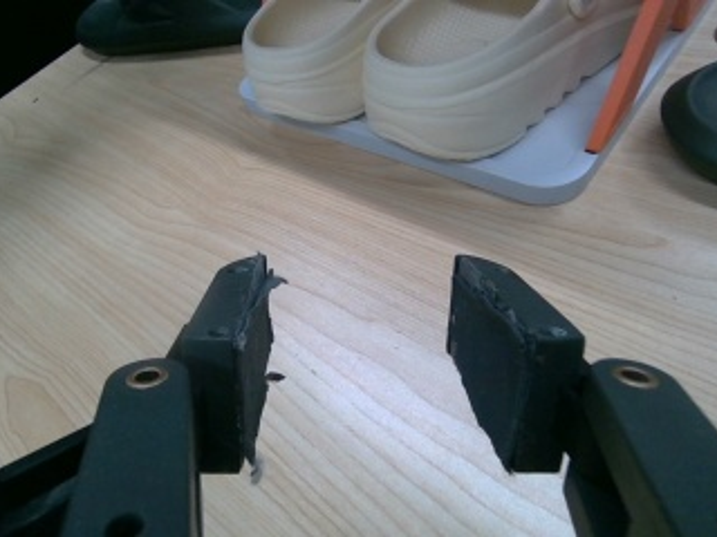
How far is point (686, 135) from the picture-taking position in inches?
8.71

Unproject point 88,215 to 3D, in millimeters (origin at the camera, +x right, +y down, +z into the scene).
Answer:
(-179, -35, 310)

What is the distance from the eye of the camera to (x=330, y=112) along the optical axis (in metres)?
0.279

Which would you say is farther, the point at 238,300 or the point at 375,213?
the point at 375,213

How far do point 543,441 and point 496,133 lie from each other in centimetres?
18.8

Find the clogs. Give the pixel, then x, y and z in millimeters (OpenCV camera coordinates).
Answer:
(442, 68), at (36, -88, 216)

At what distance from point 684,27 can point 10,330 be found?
1.345 feet

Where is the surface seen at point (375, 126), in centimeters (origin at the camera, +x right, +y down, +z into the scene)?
(0.8, -7.5, 25.8)

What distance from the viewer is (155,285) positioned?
0.260m

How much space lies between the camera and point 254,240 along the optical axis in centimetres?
26.6

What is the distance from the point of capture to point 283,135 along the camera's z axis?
316 mm

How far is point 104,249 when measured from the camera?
0.939 feet

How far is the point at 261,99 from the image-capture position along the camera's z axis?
0.947 feet

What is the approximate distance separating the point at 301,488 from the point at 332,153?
0.191 meters

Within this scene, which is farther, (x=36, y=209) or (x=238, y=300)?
(x=36, y=209)

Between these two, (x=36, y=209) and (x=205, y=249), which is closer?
(x=205, y=249)

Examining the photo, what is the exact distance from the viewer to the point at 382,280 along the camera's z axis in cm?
23.2

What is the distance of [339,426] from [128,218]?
0.199m
